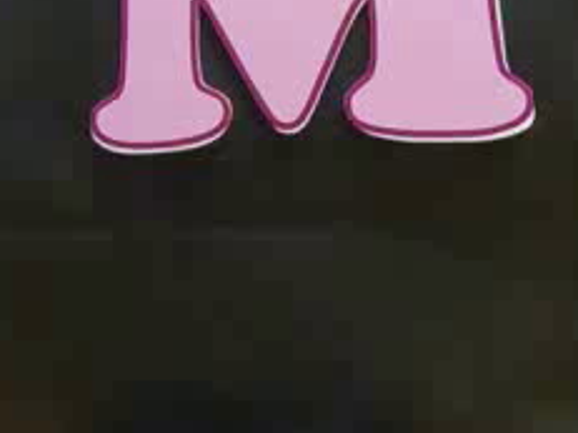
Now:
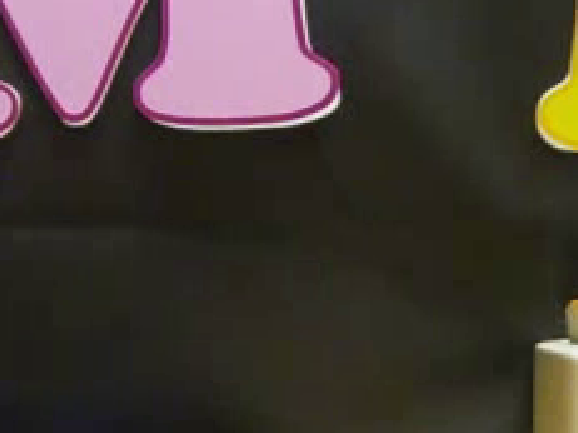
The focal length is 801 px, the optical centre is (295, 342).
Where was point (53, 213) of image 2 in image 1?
[254, 216]
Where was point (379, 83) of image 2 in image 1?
[561, 102]
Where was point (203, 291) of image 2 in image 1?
[402, 291]
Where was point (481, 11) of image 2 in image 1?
out of view
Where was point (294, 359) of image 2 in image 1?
[482, 354]
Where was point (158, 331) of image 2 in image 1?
[358, 328]
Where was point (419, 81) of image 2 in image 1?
out of view
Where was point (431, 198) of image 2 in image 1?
out of view
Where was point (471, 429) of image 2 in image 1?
out of view
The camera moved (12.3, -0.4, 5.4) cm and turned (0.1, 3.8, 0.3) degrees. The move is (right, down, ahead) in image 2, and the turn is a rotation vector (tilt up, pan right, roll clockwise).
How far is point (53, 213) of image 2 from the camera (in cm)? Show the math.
Match in image 1: (254, 216)
Lens distortion: too large to triangulate
Estimated depth ≈ 64.4 cm
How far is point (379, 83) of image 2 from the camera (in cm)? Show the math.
Match in image 1: (561, 102)
Lens distortion: too large to triangulate
Estimated depth ≈ 60.5 cm
